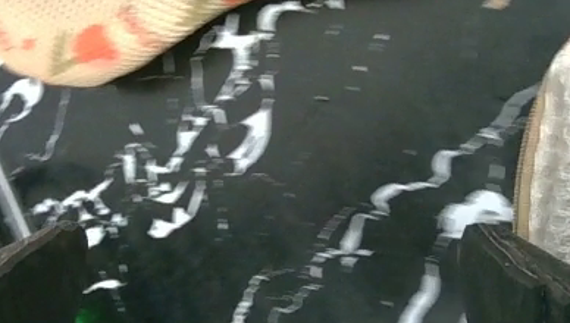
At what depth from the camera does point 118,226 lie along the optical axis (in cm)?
28.2

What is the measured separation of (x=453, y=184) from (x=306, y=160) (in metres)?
0.054

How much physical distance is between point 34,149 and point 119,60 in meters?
0.103

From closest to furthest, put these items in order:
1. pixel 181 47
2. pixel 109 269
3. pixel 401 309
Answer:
pixel 401 309 < pixel 181 47 < pixel 109 269

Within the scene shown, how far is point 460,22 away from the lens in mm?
188

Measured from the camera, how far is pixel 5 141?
339 mm

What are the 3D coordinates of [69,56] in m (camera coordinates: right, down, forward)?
(-0.086, -0.042, 0.256)

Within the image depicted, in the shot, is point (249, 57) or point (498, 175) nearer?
point (498, 175)

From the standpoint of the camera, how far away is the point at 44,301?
0.124 metres

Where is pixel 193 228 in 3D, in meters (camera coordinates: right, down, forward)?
(-0.036, 0.027, 0.255)

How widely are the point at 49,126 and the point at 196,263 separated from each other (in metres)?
0.116

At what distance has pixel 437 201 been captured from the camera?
19.2 cm

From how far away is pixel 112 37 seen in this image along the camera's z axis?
243 mm

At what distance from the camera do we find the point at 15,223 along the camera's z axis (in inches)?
13.09

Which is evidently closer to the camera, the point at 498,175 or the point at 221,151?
the point at 498,175

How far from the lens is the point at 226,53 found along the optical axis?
24.5cm

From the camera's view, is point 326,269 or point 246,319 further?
point 246,319

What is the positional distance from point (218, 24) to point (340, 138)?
0.072 metres

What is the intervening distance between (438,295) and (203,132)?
11.1 centimetres

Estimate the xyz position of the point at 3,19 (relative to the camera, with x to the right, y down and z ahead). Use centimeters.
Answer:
(-11.9, -6.0, 27.2)

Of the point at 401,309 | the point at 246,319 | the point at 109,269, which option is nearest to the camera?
the point at 401,309

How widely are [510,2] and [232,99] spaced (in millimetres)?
107

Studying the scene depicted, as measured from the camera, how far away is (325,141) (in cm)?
21.7
